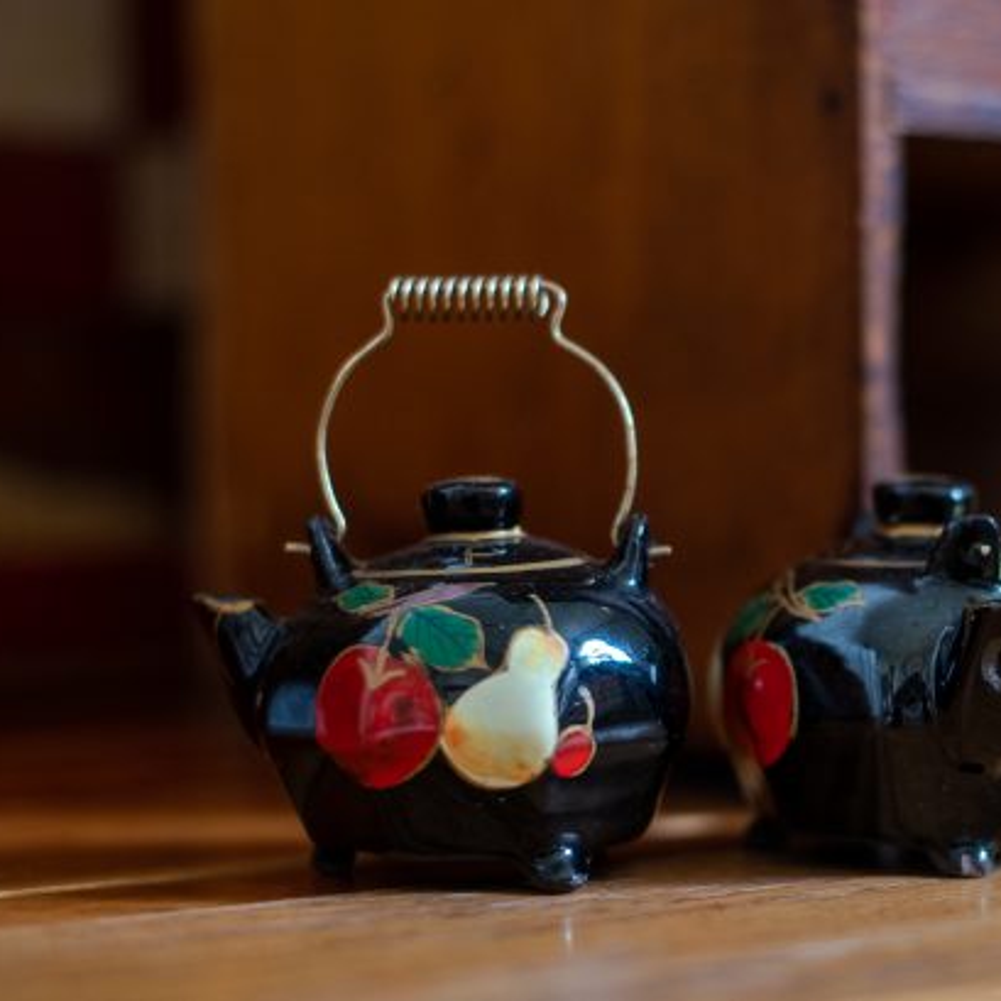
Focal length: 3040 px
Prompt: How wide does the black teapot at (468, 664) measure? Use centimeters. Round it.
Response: The true width of the black teapot at (468, 664) is 6 cm.

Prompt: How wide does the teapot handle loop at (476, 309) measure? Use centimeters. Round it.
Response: The true width of the teapot handle loop at (476, 309) is 4 cm.

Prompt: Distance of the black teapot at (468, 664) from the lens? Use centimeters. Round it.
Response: The black teapot at (468, 664) lies at roughly 37 cm from the camera.

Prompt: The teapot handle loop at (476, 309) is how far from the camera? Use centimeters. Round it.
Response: The camera sees the teapot handle loop at (476, 309) at a depth of 39 cm.

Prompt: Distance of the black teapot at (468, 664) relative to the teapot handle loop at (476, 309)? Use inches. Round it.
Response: A string stretched from the teapot handle loop at (476, 309) to the black teapot at (468, 664) would measure 2 in.

